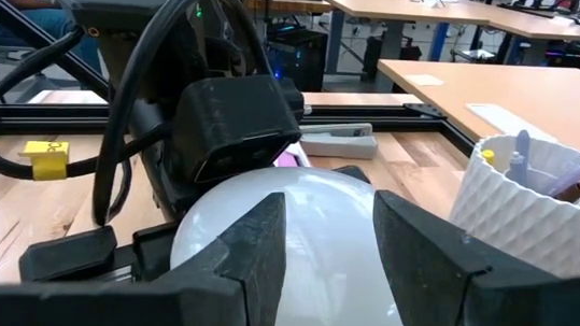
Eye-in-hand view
z offset the spot at (232, 51) from the spot at (211, 257)	15.9 centimetres
which farther the spot at (283, 100) or the spot at (334, 72)	the spot at (334, 72)
range to the spot at (286, 29)	230.5 centimetres
depth to the spot at (518, 98)	79.5 centimetres
the spot at (409, 90) depth value	81.8 centimetres
direct distance the spot at (211, 257)–the spot at (518, 98)	92.6 centimetres
